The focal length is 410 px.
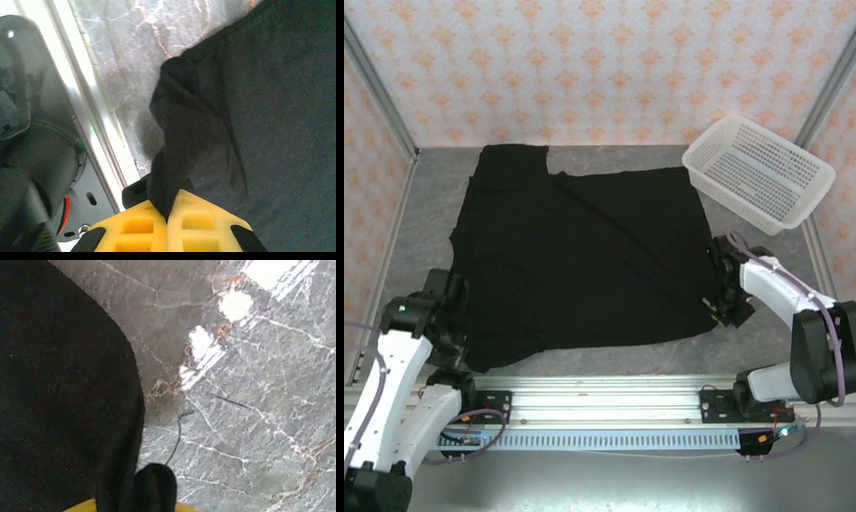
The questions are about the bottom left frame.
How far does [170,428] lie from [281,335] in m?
0.037

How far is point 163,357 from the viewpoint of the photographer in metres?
0.101

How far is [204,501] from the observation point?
0.125 metres

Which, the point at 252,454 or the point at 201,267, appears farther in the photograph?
the point at 252,454

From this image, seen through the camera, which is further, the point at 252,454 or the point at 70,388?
the point at 252,454

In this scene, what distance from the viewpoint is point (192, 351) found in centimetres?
10.1

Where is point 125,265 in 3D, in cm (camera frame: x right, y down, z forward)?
(-1.0, -2.6, 8.9)

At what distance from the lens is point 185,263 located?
3.56 inches

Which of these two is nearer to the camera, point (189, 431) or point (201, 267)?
point (201, 267)

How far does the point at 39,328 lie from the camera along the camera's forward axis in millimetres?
90

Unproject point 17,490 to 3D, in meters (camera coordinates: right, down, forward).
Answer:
(-0.040, 0.027, 0.107)

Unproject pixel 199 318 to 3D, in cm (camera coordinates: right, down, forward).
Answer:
(0.7, -1.6, 9.7)

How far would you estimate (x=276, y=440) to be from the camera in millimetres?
117

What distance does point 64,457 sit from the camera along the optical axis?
0.105m

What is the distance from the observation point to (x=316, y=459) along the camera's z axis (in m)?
0.123

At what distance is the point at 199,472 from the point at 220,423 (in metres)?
0.017

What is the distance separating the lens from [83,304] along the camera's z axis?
0.089 meters

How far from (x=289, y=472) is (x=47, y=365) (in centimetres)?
7.6

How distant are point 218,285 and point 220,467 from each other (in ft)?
0.171

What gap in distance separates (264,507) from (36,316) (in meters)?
0.088
